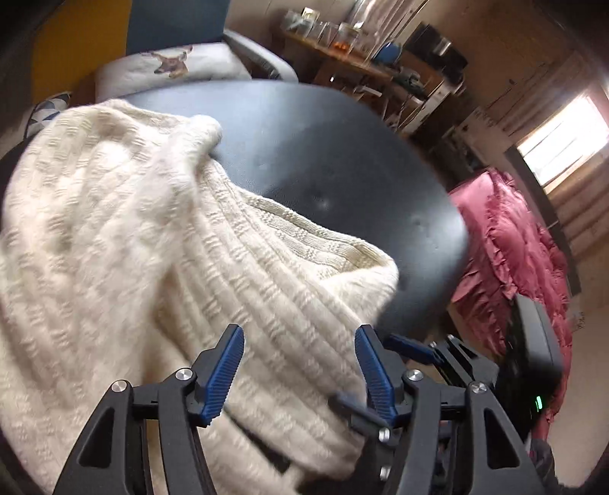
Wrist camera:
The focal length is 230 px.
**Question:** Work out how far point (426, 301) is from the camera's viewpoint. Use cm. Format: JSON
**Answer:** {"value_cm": 31.1}

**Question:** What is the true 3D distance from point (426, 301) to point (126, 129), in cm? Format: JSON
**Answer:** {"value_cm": 48.8}

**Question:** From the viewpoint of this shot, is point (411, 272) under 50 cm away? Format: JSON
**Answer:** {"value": true}

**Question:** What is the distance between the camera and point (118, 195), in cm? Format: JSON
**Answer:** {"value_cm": 17.1}

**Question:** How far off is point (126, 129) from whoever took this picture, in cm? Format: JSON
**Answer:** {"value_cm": 20.5}

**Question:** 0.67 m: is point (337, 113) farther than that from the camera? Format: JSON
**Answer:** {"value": false}

